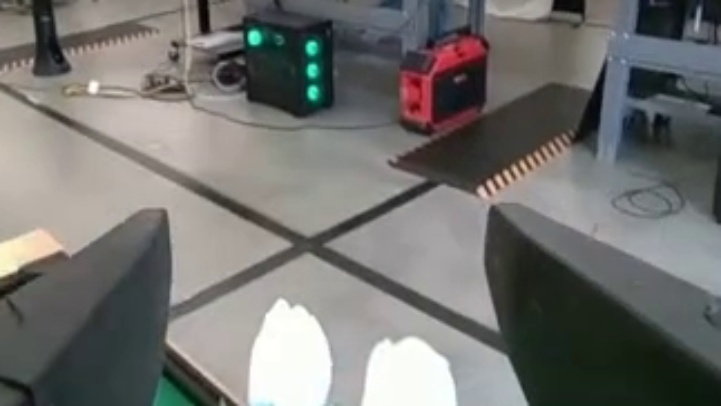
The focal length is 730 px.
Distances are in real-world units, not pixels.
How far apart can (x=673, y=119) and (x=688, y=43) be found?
0.793 meters

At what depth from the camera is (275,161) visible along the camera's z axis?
10.467ft

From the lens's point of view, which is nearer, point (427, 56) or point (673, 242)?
point (673, 242)

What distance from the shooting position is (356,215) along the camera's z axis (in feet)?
9.075

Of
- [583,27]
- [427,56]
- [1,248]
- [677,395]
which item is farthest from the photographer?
[583,27]

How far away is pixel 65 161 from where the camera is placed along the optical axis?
317.3cm

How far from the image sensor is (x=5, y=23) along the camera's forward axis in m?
5.224

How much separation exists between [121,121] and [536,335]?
3766mm

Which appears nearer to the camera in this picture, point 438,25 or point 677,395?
point 677,395

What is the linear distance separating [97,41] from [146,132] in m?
1.826

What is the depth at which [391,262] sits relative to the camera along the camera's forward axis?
249.5 cm

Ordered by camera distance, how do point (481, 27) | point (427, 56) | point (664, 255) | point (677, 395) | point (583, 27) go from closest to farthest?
point (677, 395) → point (664, 255) → point (427, 56) → point (481, 27) → point (583, 27)

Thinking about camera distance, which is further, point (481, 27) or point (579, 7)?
point (579, 7)

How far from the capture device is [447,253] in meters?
2.558

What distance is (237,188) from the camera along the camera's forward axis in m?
2.971

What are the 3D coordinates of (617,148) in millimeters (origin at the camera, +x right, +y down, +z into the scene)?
(1033, -235, 3159)

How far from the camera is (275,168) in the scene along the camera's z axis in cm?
314.5

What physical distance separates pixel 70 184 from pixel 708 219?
2.441 meters

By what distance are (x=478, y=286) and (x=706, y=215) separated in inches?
37.45

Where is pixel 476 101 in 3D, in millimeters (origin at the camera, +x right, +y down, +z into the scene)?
(550, -501, 3624)

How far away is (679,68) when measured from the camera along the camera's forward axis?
2.816m

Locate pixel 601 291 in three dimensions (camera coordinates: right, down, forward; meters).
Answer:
(0.025, 0.009, 0.083)
